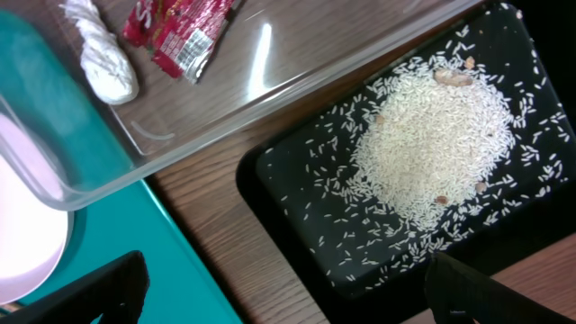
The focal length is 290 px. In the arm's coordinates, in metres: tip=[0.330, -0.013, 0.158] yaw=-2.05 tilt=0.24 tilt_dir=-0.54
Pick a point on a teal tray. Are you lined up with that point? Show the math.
Teal tray: at (124, 224)
Where the gripper would land: (283, 165)
Gap right in the picture ≈ -0.146 m
Gap up in the picture ≈ -0.058 m
Picture right, in the arm's axes = (cos(yaw), sin(yaw)) = (cos(-2.05), sin(-2.05)) = (-0.461, -0.887)
Picture up, in the arm's axes = (-sin(yaw), cos(yaw)) = (0.887, -0.461)
Move = gap right · picture right + gap up · picture up = -0.146 · (-0.461, -0.887) + (-0.058) · (0.887, -0.461) = (0.016, 0.156) m
New position = tip + move = (0.330, -0.013) + (0.016, 0.156) = (0.346, 0.143) m
Distance to move = √(0.016² + 0.156²) = 0.157 m
Lined up (within 0.02 m)? 0.157 ≥ 0.02, so no
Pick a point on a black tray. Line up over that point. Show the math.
Black tray: at (526, 230)
Where the gripper would land: (283, 165)
Gap right in the picture ≈ 0.208 m
Gap up in the picture ≈ -0.053 m
Picture right, in the arm's axes = (cos(yaw), sin(yaw)) = (cos(-2.05), sin(-2.05)) = (-0.461, -0.887)
Picture up, in the arm's axes = (-sin(yaw), cos(yaw)) = (0.887, -0.461)
Move = gap right · picture right + gap up · picture up = 0.208 · (-0.461, -0.887) + (-0.053) · (0.887, -0.461) = (-0.143, -0.160) m
New position = tip + move = (0.330, -0.013) + (-0.143, -0.160) = (0.187, -0.173) m
Distance to move = √((-0.143)² + (-0.160)²) = 0.215 m
Lined up before moving (within 0.02 m)? 0.215 ≥ 0.02, so no
